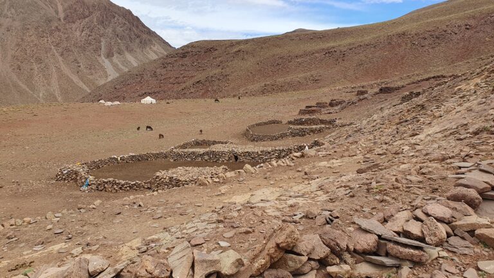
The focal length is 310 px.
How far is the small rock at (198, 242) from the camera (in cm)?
525.4
